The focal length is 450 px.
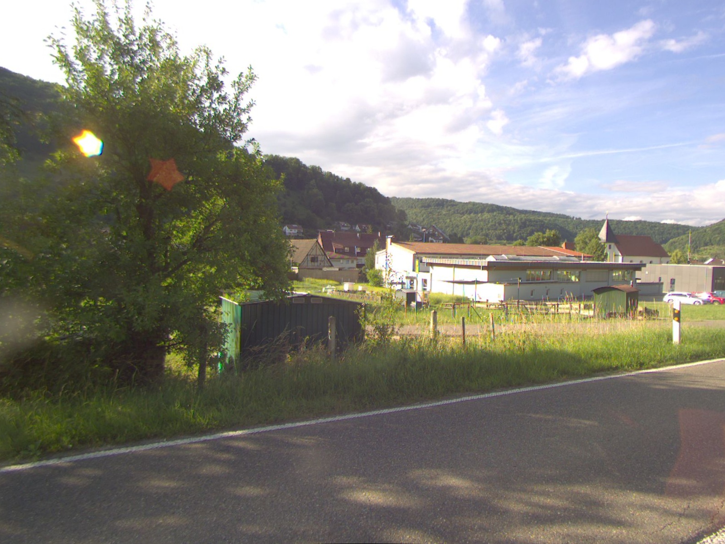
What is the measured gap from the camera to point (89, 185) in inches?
243

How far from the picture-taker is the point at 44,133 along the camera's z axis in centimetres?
506

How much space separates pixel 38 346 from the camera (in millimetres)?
6068

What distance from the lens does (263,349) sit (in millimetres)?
7732

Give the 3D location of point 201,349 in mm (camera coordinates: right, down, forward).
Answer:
(-2384, 1104, 6670)

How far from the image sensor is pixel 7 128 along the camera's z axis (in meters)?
7.94

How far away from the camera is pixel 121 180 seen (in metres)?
6.26

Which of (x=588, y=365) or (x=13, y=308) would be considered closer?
(x=13, y=308)

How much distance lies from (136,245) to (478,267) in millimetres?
55532

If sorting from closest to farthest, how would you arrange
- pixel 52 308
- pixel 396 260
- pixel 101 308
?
pixel 101 308, pixel 52 308, pixel 396 260

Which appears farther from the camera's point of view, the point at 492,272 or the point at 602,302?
the point at 492,272

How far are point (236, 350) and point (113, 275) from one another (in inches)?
118

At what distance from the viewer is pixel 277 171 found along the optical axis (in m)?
7.83

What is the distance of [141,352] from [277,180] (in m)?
3.11

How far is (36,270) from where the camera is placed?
4790 millimetres

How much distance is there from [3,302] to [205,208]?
2741mm

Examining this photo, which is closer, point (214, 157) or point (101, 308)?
point (101, 308)

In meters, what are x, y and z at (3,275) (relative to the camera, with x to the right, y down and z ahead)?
(-3.98, 0.04, 5.01)

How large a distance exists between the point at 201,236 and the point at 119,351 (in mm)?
1901

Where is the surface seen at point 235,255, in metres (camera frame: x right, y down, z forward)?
(-1.68, -0.20, 5.94)

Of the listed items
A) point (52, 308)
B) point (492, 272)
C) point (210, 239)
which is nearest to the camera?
point (210, 239)

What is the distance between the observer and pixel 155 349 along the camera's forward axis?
6.47m

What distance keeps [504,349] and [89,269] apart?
612 centimetres
